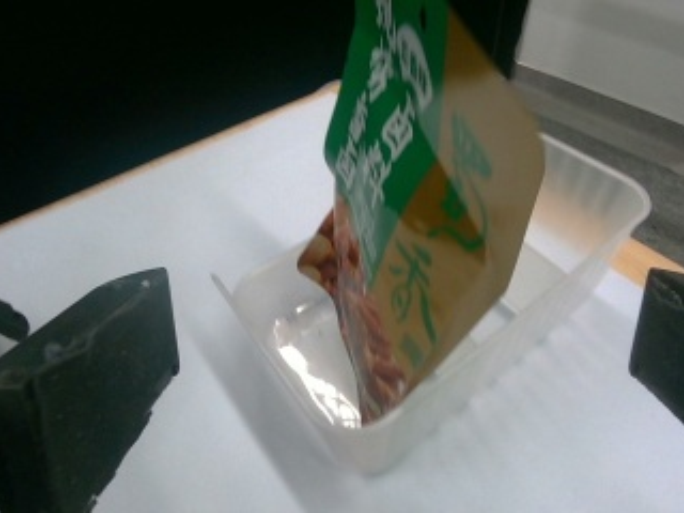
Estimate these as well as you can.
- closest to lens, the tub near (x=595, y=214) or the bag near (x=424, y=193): the bag
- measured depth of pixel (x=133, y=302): 7.5 cm
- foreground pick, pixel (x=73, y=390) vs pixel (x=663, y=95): pixel (x=73, y=390)
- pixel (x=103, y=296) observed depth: 7.8 cm
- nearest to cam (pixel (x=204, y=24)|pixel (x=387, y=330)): pixel (x=387, y=330)
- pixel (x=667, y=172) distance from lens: 141.1 cm
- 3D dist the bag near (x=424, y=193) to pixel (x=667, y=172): 161.6 cm
